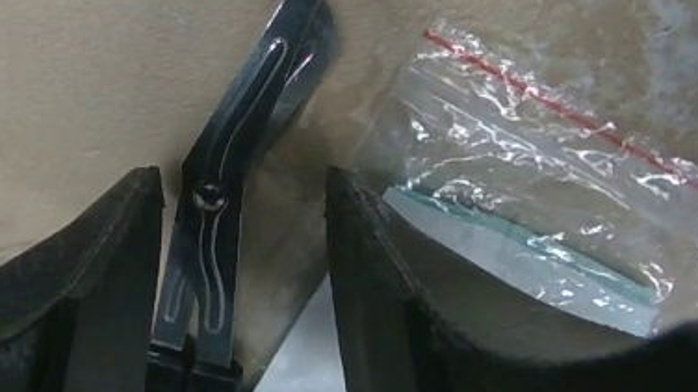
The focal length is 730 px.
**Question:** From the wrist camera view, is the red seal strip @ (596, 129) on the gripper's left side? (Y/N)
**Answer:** N

